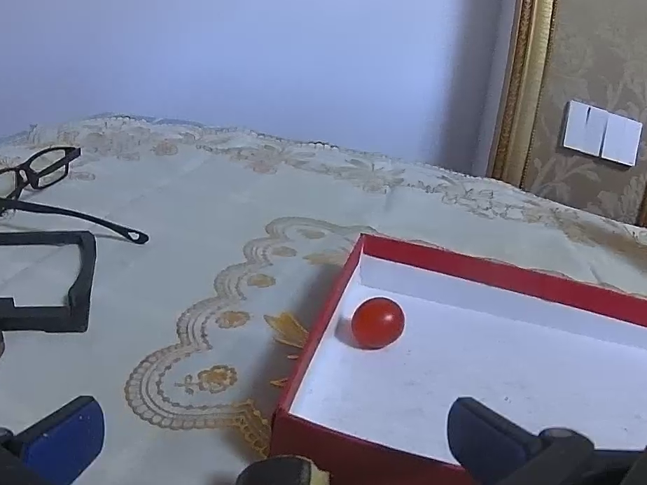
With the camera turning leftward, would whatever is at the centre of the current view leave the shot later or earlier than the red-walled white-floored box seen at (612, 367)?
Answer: later
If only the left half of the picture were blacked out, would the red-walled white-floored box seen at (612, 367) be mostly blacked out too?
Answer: no
